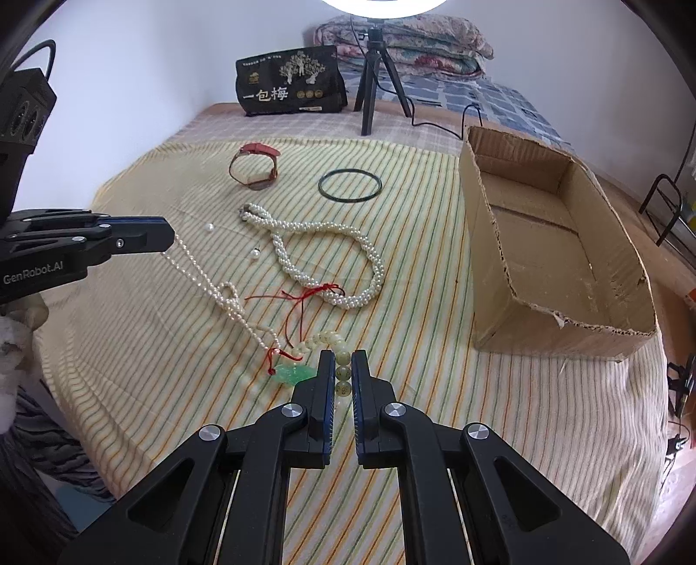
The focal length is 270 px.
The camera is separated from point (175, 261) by 232 mm.
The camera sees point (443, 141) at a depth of 355 mm.
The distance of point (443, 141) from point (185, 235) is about 387 mm.
